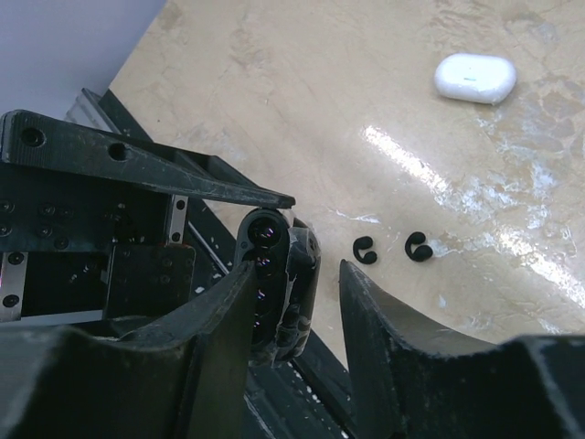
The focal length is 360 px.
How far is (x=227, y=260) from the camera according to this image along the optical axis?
16.56 inches

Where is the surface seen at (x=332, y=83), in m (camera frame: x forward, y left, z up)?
(0.396, -0.036, 0.156)

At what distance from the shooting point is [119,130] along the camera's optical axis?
551 millimetres

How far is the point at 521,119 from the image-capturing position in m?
0.308

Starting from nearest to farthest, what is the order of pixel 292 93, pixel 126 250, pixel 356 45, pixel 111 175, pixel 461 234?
1. pixel 111 175
2. pixel 126 250
3. pixel 461 234
4. pixel 356 45
5. pixel 292 93

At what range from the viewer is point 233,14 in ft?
1.586

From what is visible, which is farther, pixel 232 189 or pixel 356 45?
pixel 356 45

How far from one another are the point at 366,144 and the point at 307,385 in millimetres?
247

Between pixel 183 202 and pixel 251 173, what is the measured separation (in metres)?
0.212

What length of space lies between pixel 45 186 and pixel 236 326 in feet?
0.408

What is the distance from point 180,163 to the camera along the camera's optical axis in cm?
19.2

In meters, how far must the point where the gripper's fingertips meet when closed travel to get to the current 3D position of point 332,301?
0.217

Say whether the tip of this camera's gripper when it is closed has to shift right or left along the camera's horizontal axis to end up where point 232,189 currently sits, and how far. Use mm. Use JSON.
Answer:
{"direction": "left", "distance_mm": 29}

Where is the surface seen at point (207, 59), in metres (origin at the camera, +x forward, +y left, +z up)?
(0.491, 0.128, 0.227)

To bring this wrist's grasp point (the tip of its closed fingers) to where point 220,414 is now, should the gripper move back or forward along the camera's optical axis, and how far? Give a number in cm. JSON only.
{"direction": "back", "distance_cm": 6.9}

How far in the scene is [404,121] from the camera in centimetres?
35.4

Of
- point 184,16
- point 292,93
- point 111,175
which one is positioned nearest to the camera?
point 111,175

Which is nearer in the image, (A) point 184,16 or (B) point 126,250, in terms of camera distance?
(B) point 126,250

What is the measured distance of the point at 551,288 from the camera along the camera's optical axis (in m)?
0.279

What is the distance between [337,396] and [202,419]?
30.1 centimetres

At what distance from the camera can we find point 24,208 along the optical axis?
0.156m

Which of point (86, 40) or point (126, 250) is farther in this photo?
point (86, 40)

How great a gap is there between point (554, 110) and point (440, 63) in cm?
11.0

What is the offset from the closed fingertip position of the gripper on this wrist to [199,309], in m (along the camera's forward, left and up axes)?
(-0.058, 0.024, -0.004)

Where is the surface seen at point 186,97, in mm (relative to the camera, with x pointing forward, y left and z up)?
(495, 156, 177)

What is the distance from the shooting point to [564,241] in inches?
11.02

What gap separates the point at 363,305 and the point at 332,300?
0.877 ft
